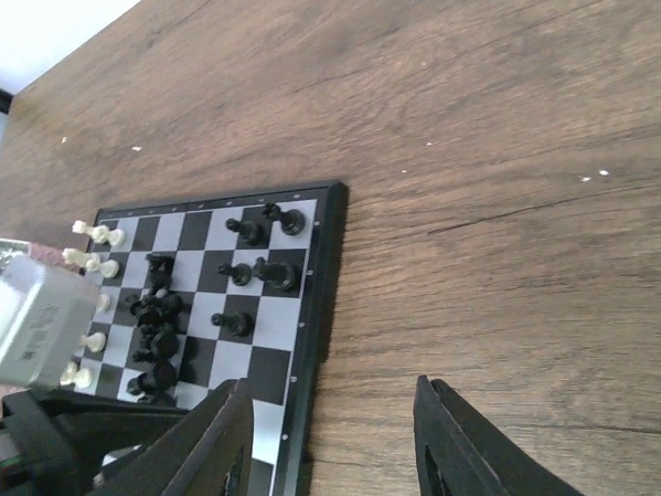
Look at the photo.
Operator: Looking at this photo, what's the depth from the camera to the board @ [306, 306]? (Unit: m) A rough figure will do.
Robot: 0.26 m.
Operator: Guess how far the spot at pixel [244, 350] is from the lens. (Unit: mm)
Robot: Close to 274 mm.
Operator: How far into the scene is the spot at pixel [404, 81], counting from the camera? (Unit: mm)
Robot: 288 mm or so.
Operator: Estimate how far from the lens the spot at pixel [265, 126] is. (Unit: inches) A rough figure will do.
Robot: 14 in.
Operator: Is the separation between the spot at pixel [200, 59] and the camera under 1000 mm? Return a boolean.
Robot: True
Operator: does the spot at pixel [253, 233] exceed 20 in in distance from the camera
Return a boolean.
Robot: False
